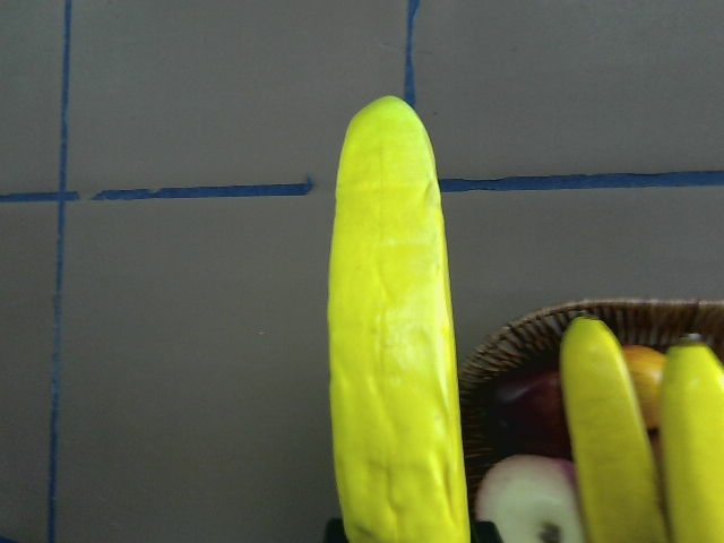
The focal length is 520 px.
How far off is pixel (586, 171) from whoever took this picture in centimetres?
38.1
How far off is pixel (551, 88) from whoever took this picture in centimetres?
39.0
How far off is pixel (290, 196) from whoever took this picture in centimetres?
48.5
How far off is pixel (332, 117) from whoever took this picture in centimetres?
46.7
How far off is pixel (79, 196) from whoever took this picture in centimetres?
60.1
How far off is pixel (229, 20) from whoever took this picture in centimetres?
51.3
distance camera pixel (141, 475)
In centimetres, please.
56.4
